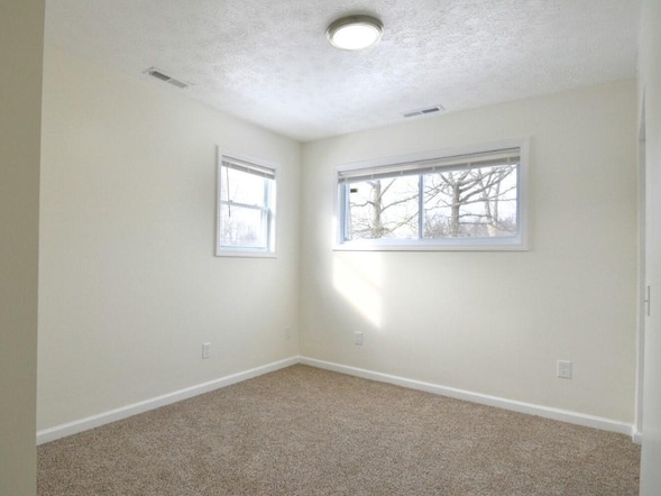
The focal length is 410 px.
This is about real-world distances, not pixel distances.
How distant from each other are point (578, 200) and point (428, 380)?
6.20ft

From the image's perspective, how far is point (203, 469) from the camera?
7.08 feet

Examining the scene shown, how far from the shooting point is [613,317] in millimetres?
2861

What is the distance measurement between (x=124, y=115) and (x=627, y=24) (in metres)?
3.16

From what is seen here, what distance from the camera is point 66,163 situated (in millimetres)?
2598

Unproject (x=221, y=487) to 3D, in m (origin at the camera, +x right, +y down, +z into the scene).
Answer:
(-0.54, 1.18, 1.99)

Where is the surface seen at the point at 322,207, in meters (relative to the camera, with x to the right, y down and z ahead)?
(-0.08, -0.43, 4.33)

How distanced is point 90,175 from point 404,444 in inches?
106

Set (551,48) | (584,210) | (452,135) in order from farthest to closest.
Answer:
(452,135) > (584,210) > (551,48)

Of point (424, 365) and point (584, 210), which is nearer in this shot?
point (584, 210)

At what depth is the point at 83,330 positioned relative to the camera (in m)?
2.68

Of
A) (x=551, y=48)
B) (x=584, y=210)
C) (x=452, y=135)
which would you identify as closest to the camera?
(x=551, y=48)

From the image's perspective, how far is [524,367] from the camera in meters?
3.18

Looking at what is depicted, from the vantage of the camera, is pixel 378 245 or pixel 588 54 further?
pixel 378 245

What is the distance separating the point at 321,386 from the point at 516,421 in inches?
62.7

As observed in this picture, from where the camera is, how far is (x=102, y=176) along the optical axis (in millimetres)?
2790

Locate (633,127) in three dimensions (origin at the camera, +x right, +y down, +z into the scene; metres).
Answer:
(2.06, -0.82, 2.83)

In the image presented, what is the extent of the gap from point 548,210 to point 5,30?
3257 mm

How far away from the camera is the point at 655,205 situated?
135 centimetres

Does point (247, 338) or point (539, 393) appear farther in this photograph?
point (247, 338)

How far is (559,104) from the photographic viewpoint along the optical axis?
10.2 feet

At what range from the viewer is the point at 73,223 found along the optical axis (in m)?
2.63

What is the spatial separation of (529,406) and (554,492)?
117 centimetres
